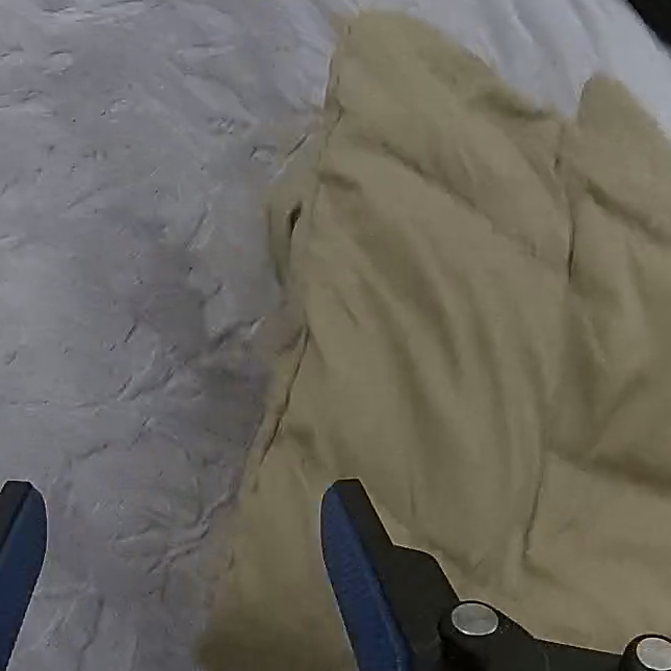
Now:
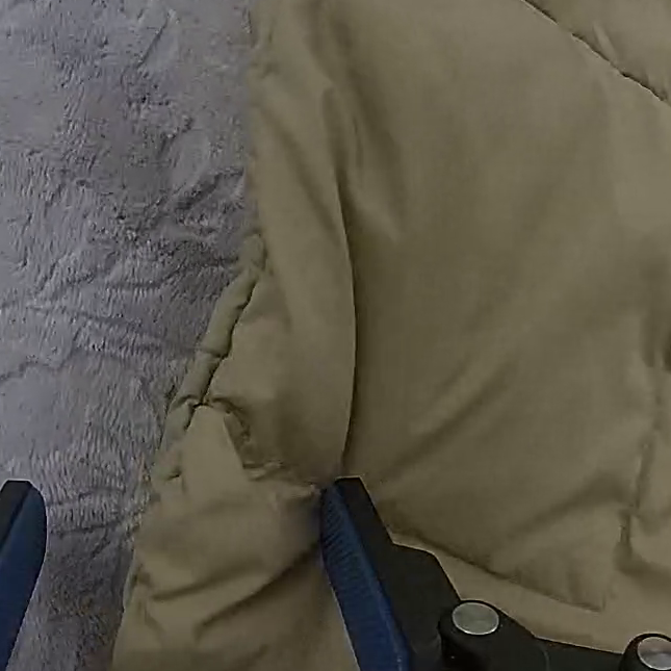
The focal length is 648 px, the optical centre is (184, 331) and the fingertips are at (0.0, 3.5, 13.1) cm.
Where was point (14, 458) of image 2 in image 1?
[97, 504]
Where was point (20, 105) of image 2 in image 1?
[106, 265]
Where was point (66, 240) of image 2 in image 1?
[138, 363]
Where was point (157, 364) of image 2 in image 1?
[198, 444]
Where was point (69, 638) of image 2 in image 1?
[132, 624]
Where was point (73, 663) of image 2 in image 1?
[135, 642]
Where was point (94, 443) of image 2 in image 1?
[152, 496]
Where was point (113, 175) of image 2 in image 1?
[170, 321]
